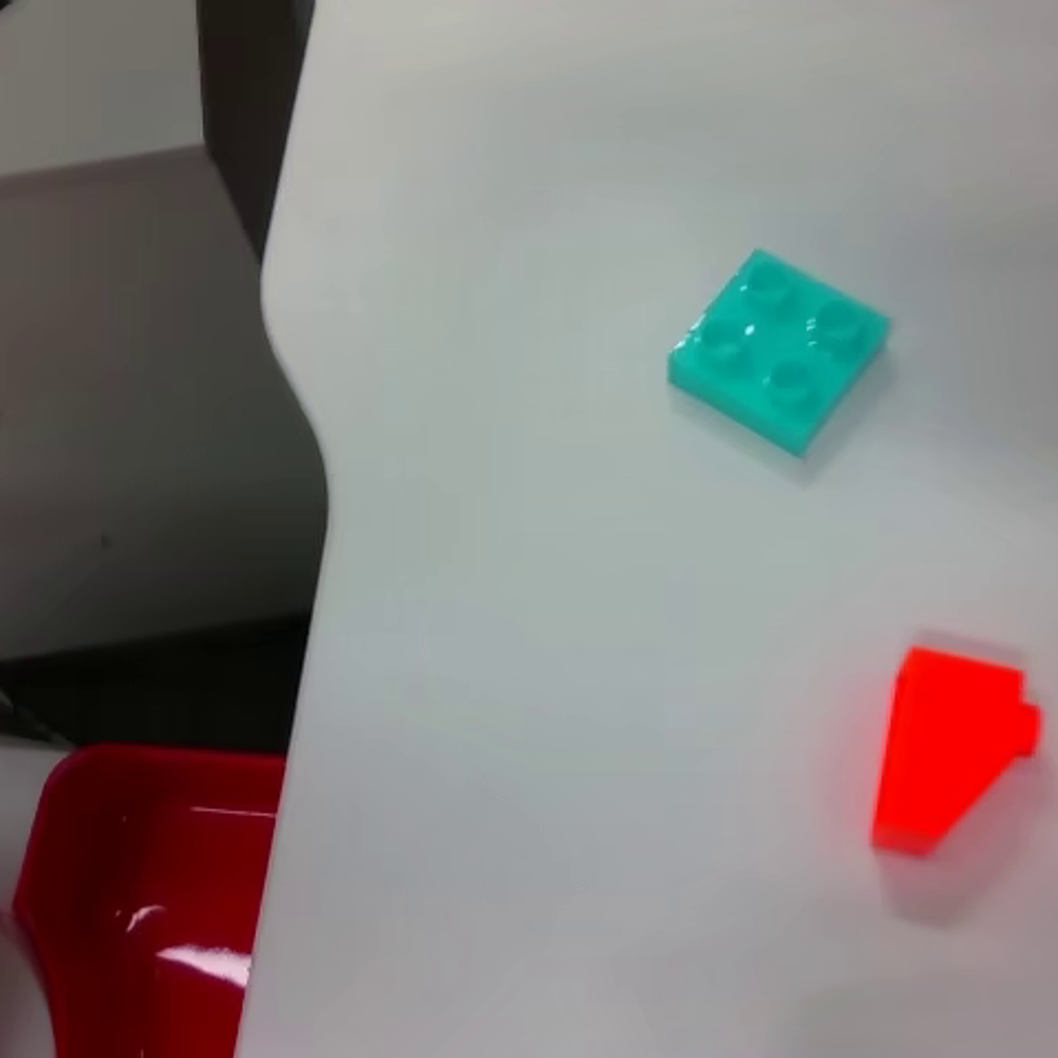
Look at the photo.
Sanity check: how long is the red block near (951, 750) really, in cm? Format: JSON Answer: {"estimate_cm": 3.0}
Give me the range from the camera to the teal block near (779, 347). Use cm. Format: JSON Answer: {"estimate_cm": 25.5}
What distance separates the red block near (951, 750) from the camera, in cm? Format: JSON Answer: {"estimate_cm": 21.7}
